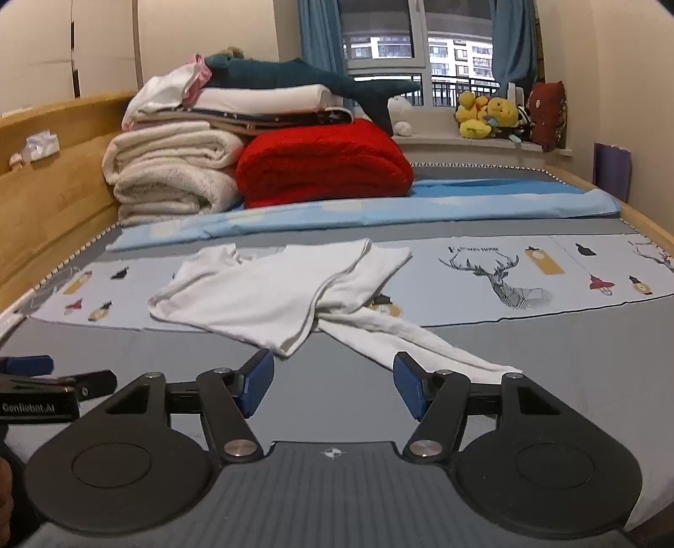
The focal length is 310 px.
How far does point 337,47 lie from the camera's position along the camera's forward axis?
1644 millimetres

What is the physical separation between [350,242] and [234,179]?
0.558 meters

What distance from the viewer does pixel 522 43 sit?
4.418ft

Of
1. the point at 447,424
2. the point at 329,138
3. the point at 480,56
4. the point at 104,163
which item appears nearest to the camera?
the point at 447,424

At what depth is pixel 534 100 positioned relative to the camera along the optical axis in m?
1.231

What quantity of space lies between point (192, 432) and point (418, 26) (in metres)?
2.564

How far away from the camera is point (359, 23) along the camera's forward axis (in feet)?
5.731

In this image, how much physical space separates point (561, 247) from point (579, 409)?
50.1 centimetres

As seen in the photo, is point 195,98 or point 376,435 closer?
point 376,435

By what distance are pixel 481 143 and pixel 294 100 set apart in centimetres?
92.1

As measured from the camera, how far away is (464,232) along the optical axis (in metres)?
0.744

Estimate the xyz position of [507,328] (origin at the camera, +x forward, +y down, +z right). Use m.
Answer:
(0.430, 0.070, 0.268)

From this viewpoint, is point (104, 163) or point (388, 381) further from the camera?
point (104, 163)

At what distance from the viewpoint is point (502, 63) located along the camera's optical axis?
145.2 cm

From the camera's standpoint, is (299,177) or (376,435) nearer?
(376,435)

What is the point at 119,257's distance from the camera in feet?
2.765

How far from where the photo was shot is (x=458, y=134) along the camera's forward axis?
1.429m

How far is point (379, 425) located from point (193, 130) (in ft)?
3.562

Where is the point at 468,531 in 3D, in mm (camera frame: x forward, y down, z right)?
(34, 38, 21)

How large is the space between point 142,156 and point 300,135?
2.071ft

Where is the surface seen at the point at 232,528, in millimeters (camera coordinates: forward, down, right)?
(36, 38, -15)

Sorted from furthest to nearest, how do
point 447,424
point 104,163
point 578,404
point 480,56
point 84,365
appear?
point 480,56 > point 104,163 > point 84,365 > point 578,404 > point 447,424

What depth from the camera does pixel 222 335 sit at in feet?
1.616
